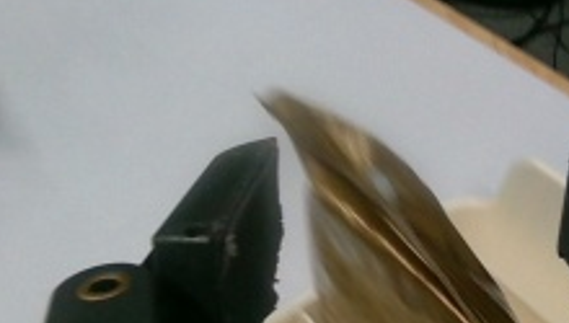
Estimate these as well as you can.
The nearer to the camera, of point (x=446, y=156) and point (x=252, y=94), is point (x=446, y=156).
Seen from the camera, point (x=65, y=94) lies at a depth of 17.6 inches.
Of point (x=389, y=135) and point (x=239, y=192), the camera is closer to point (x=239, y=192).
